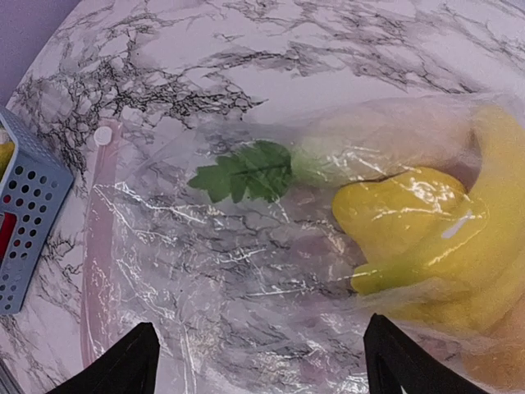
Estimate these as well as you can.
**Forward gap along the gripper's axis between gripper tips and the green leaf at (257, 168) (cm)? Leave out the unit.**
10.0

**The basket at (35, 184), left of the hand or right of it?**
left

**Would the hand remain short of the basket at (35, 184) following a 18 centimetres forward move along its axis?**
Nope.

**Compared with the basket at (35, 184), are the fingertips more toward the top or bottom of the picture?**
Bottom.

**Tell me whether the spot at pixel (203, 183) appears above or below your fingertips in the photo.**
Above.

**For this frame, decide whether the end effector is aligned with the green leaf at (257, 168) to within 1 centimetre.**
Nope.

